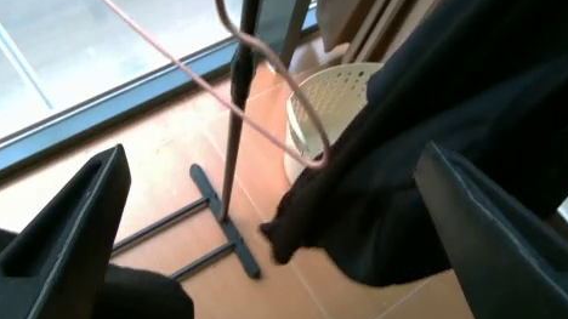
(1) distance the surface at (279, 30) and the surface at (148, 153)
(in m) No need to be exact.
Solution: Approximately 0.59 m.
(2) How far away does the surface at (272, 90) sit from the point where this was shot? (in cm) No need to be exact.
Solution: Approximately 143 cm.
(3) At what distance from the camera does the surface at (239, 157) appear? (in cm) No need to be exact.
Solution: Somewhere near 131 cm.
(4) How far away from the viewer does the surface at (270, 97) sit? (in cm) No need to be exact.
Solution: Maybe 142 cm.
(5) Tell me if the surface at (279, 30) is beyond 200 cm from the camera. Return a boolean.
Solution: false
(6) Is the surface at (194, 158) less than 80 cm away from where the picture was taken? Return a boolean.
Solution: false
